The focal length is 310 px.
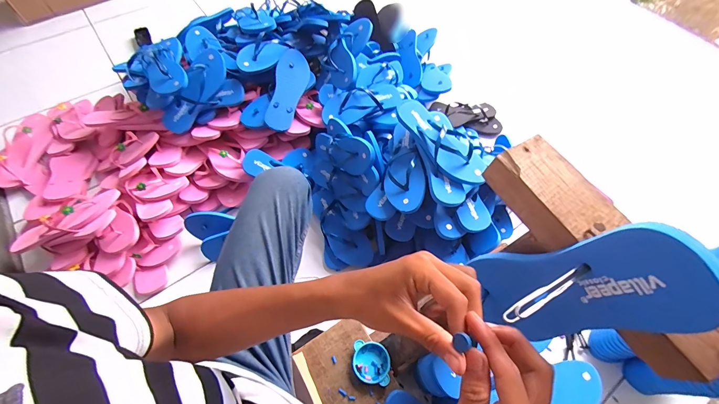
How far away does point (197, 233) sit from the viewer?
769 mm

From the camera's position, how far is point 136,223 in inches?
29.48

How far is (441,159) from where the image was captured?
65.2 centimetres

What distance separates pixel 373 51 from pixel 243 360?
0.86m

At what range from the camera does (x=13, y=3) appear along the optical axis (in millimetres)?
1147

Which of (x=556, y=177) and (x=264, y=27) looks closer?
(x=556, y=177)

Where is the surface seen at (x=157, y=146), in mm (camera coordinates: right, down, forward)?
(-520, -144, 808)

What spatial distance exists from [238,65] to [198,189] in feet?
1.11

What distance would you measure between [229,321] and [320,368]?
1.150 feet

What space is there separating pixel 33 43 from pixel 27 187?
650 mm

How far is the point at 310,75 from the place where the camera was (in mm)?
851

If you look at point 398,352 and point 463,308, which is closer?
point 463,308

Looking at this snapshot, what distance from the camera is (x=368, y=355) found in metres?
0.62

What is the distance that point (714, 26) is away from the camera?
173.3 cm

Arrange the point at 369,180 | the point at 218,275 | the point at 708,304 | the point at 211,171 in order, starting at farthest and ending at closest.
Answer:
the point at 211,171, the point at 369,180, the point at 218,275, the point at 708,304

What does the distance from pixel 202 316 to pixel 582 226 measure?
37.8 centimetres

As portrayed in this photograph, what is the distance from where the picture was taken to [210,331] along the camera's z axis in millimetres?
332

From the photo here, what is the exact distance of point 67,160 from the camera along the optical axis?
863 millimetres

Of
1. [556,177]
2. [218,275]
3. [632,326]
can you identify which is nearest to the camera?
[632,326]

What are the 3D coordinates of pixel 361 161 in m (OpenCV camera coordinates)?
(0.005, -0.093, 0.719)

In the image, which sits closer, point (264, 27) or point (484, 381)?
point (484, 381)

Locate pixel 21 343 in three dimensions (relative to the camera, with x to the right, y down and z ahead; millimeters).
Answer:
(-198, 83, 184)

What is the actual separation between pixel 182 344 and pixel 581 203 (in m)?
0.41
